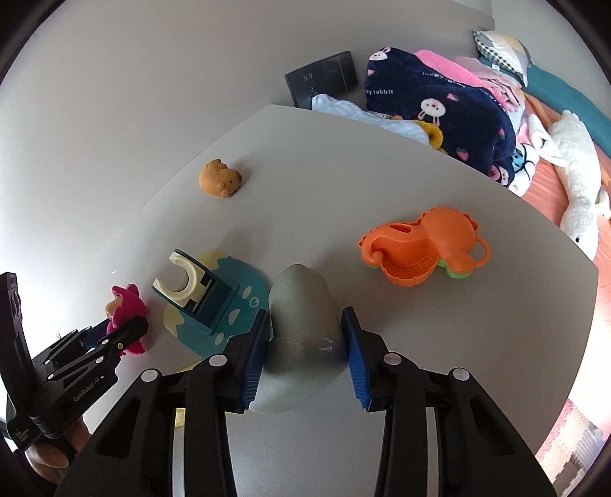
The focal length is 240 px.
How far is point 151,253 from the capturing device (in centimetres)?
22.1

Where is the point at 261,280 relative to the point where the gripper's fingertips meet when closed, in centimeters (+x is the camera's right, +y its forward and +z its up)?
(-3.2, 3.5, 2.0)

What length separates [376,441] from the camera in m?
0.10

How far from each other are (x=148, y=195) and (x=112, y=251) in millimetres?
100

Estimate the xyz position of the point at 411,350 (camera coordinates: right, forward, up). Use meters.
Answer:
(0.060, 0.117, -0.053)

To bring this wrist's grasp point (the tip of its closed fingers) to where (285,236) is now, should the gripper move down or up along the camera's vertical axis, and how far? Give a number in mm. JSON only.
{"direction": "up", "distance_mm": 52}

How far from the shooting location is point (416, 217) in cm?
15.7

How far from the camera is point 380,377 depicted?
0.230ft

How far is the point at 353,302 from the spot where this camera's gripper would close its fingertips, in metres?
0.03

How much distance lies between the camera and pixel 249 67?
26.3 cm

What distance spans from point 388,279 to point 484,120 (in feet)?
1.07

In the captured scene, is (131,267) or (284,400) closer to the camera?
(284,400)

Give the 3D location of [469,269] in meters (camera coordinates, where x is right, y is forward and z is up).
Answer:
(0.091, 0.106, -0.007)

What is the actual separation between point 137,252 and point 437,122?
1.515 feet

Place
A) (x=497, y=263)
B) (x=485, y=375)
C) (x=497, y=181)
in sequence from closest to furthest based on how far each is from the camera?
(x=485, y=375) → (x=497, y=263) → (x=497, y=181)

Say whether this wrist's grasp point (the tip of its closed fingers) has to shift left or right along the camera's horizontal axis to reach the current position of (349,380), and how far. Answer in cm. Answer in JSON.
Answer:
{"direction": "right", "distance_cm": 2.4}

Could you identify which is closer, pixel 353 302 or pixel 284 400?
pixel 284 400

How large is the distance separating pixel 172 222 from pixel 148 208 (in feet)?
0.28

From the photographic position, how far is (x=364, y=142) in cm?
21.3

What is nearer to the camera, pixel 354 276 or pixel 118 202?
pixel 354 276

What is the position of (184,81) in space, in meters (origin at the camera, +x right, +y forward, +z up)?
(-0.164, 0.218, 0.238)

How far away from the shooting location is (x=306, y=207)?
0.619ft

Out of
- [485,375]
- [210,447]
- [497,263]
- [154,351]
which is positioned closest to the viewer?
[210,447]

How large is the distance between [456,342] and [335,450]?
9.4 centimetres

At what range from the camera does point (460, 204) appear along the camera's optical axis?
15.2 centimetres

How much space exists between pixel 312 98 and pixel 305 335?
417 mm

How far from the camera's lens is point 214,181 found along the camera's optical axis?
0.21 meters
